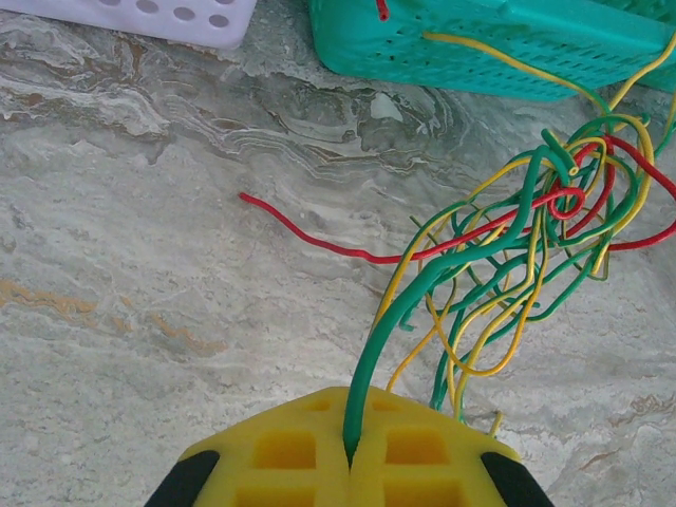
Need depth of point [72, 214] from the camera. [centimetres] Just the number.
16.8
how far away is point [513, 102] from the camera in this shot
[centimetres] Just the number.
29.6
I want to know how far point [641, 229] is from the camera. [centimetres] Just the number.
32.5
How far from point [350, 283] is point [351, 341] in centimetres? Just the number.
2.9
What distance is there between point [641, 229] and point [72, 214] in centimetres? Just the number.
38.1
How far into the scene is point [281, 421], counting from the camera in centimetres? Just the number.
7.3
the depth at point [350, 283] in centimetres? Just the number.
21.2
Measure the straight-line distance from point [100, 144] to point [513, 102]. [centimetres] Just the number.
26.4
